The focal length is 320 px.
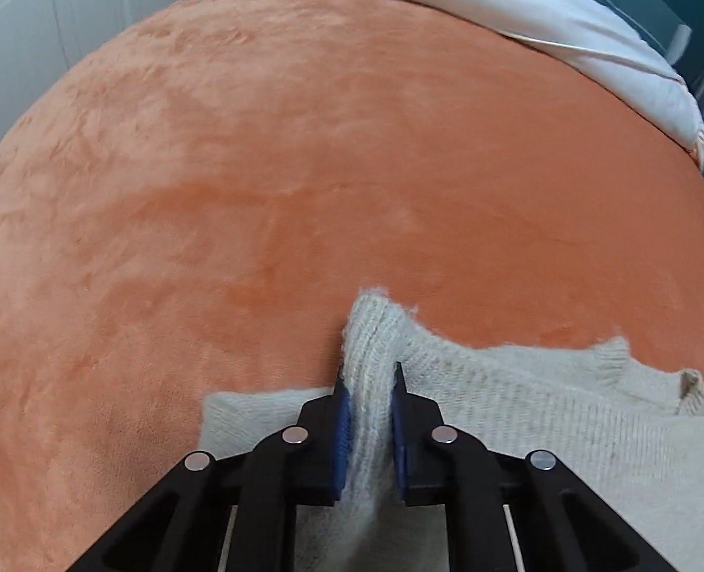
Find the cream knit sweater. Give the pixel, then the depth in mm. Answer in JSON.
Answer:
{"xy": [553, 420], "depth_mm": 125}

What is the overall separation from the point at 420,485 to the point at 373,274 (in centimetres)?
10.9

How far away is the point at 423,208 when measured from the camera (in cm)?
18.4

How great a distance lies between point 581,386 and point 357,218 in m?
0.154

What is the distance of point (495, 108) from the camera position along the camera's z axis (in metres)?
0.273

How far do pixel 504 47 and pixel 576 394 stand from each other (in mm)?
610

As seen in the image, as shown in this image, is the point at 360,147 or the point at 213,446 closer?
the point at 213,446

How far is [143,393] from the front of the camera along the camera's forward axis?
4.39 inches

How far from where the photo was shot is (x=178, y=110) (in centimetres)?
19.1

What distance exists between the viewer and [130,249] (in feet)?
0.455

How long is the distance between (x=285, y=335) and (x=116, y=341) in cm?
8.1

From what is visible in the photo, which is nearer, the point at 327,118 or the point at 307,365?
the point at 307,365

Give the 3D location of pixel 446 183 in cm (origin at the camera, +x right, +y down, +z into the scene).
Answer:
(6.2, -6.8, 19.9)

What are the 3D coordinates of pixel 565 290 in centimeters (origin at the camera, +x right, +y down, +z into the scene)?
(13.8, 0.2, 17.8)

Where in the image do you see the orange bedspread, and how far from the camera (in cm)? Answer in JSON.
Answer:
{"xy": [317, 184], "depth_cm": 17.8}

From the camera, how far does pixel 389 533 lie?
0.090m

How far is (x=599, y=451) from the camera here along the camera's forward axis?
11.9cm

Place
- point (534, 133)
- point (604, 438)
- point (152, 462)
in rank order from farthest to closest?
1. point (534, 133)
2. point (604, 438)
3. point (152, 462)

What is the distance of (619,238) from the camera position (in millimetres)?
222
